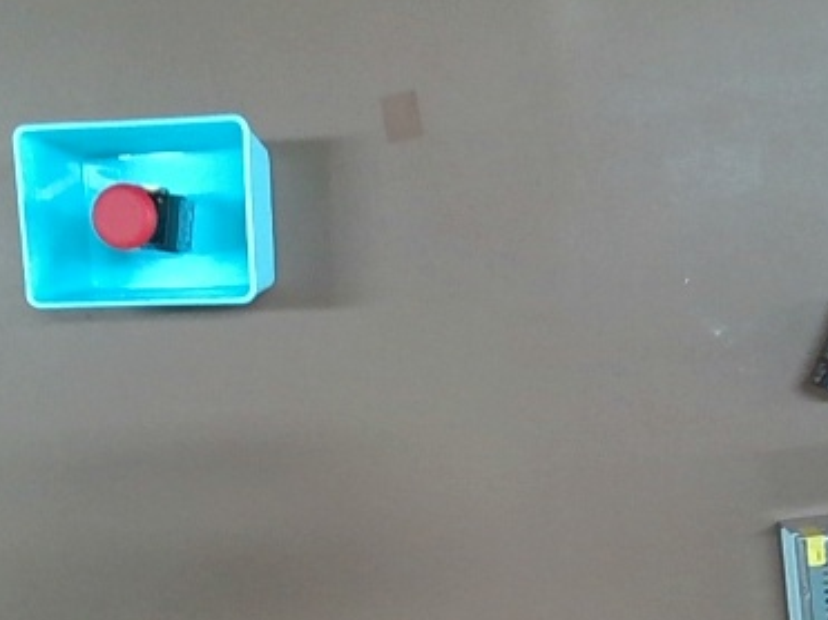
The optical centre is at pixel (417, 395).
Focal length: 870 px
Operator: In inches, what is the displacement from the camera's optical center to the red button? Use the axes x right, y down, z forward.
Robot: -6.6, -4.2, 19.6
